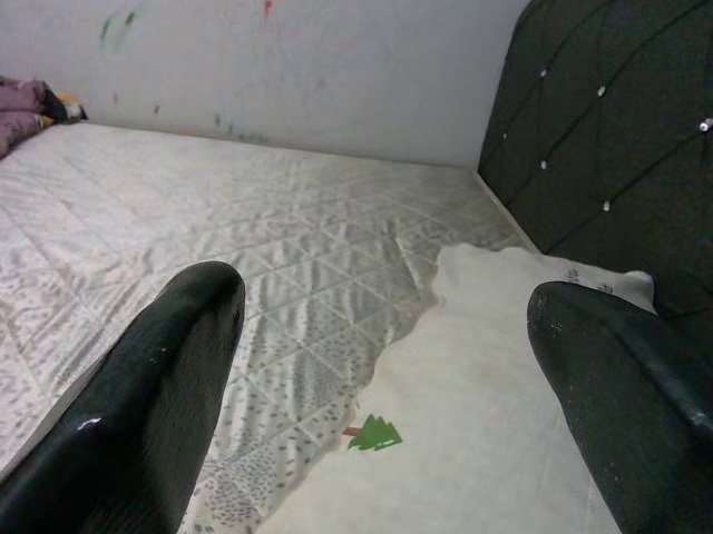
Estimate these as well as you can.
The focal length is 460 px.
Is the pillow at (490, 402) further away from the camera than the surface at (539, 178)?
No.
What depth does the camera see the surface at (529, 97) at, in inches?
43.9 in.
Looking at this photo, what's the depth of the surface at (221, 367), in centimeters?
9.1 cm.
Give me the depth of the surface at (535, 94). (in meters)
1.090 m.
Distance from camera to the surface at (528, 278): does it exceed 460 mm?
Yes.
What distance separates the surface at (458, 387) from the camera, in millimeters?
411 mm.
